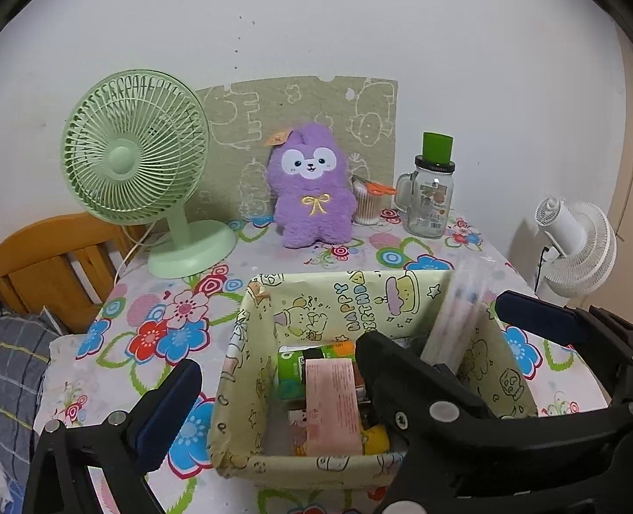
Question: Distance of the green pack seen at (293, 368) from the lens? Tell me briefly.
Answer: 21.6 centimeters or so.

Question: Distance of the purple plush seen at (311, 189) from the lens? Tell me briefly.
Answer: 41.3 centimeters or so.

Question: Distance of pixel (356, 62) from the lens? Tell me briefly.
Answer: 40.5 centimeters or so.

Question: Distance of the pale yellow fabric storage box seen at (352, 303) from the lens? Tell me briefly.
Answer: 22.8 centimeters or so.

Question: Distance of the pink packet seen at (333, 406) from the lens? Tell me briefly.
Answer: 17.6 centimeters or so.

